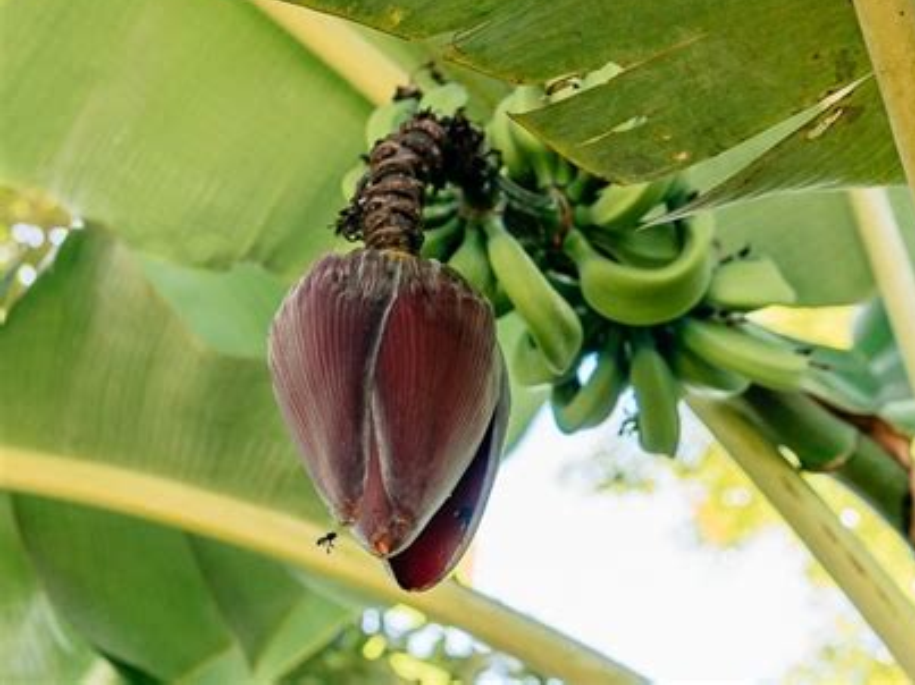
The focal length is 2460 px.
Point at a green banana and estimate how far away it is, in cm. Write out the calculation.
Pixel: (534, 298)
Edges: (487, 218), (573, 361)
Size in the image = sqrt((573 - 487)**2 + (361 - 218)**2) = 167 px
Physical size ~ 11.0 cm
Depth = focal length * physical size / size in the image = 2460 * 11.0 / 167 = 162.0 cm
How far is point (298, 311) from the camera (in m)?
1.348
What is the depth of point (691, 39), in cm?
140.6
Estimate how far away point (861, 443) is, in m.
1.825
